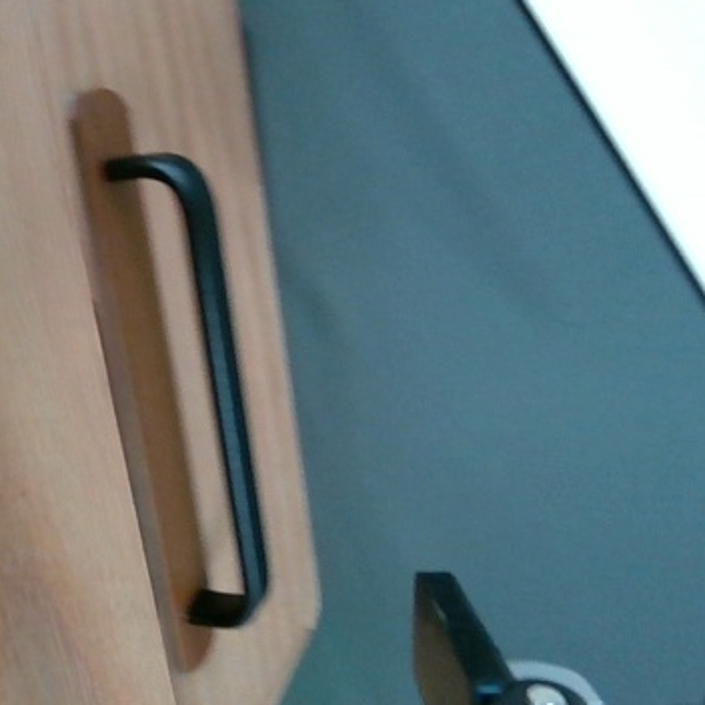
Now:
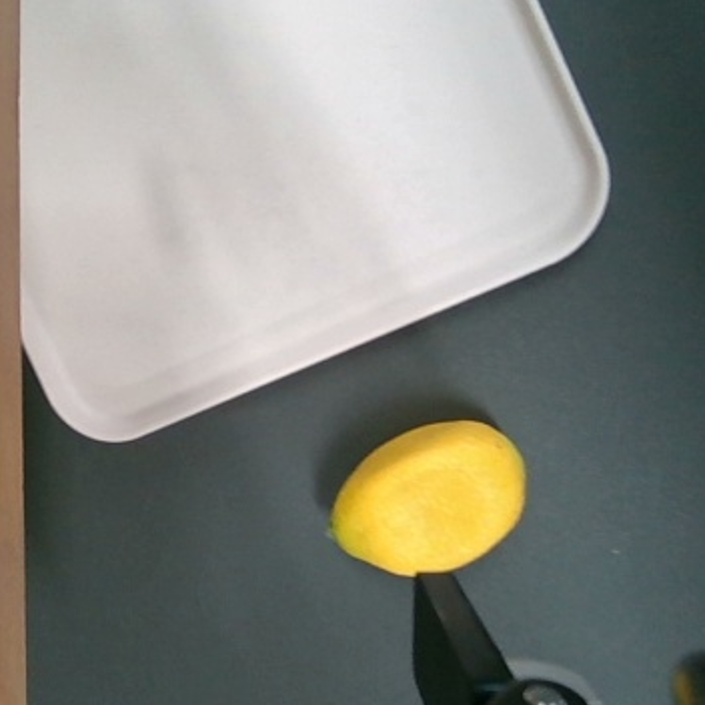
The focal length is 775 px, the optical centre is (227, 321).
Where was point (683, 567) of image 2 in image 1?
out of view
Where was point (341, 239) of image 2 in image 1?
out of view
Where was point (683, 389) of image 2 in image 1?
out of view
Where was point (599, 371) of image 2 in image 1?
out of view
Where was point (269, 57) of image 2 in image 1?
out of view
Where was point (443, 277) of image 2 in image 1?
out of view
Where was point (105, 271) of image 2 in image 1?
out of view
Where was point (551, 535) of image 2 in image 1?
out of view
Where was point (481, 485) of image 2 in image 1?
out of view
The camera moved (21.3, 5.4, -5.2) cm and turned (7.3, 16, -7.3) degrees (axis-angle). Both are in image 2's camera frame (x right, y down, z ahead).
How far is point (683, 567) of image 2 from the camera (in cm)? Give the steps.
Same point in image 1: out of view, so can't triangulate
Depth ≈ 33.9 cm
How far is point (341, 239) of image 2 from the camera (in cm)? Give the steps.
Same point in image 1: out of view, so can't triangulate
Depth ≈ 34.6 cm
